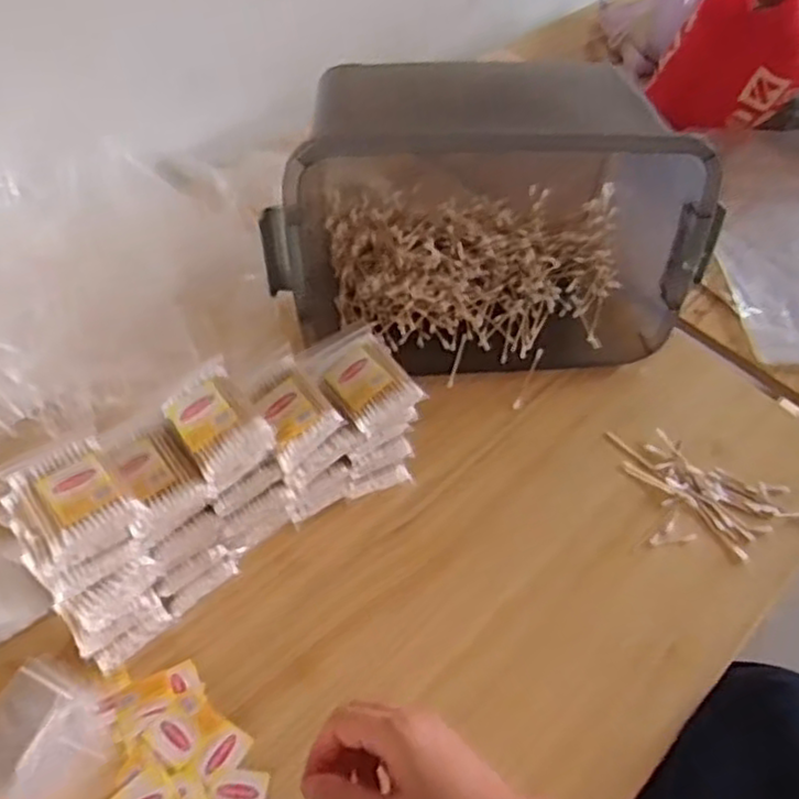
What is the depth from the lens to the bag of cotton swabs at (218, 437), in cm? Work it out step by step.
Opposite edges: (183, 382), (248, 473)
True size across the view ~ 8.4 cm
Size in pixels = sqrt((248 - 183)**2 + (473 - 382)**2) = 112 px
Focal length ~ 760 px
Depth = focal length * true size / size in pixels = 760 * 8.4 / 112 = 57.0 cm
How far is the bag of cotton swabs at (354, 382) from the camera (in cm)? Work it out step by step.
Opposite edges: (330, 337), (409, 423)
True size across the view ~ 9.5 cm
Size in pixels = sqrt((409 - 330)**2 + (423 - 337)**2) = 117 px
Depth = focal length * true size / size in pixels = 760 * 9.5 / 117 = 61.7 cm
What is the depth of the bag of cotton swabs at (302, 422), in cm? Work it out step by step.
Opposite edges: (258, 379), (316, 450)
True size across the view ~ 7.1 cm
Size in pixels = sqrt((316 - 258)**2 + (450 - 379)**2) = 92 px
Depth = focal length * true size / size in pixels = 760 * 7.1 / 92 = 58.7 cm
